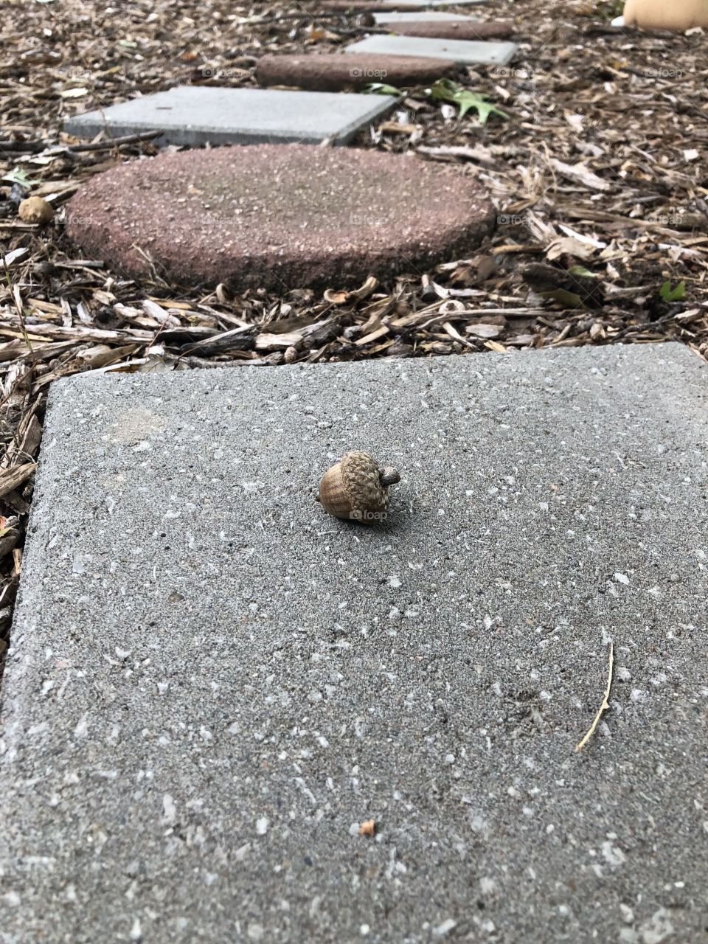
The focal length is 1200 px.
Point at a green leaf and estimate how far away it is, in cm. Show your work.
Location: (464, 99)
Edge pixels: (432, 85), (507, 117)
Apparent span = sqrt((507 - 432)**2 + (117 - 85)**2) = 82 px
Actual span ~ 7.3 cm
Depth = focal length * actual span / apparent span = 1200 * 7.3 / 82 = 106.8 cm
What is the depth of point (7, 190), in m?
0.876
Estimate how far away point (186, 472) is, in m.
0.614
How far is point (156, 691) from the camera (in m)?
0.532
